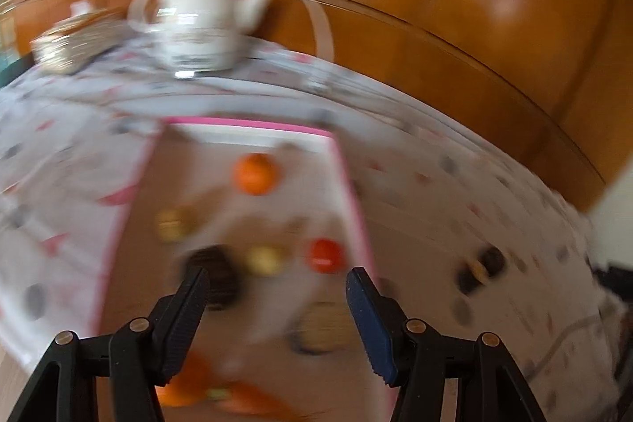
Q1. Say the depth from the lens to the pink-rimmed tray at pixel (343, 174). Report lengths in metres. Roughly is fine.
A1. about 0.26 metres

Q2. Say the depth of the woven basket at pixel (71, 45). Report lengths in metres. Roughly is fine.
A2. about 0.35 metres

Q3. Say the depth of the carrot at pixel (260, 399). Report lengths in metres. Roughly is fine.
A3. about 0.13 metres

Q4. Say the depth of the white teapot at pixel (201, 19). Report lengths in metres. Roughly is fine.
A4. about 0.34 metres

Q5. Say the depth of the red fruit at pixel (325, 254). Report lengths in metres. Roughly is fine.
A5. about 0.21 metres

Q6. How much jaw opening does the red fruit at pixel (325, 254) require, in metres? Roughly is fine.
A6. about 0.03 metres

